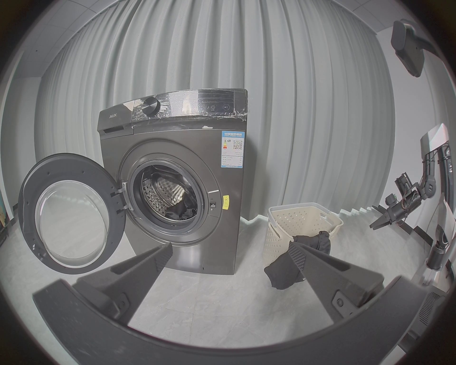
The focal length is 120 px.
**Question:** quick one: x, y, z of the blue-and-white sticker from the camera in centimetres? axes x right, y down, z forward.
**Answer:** (1.2, -12.8, 35.3)

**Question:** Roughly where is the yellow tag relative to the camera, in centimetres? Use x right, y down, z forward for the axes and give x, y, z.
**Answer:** (-0.7, 5.0, 41.7)

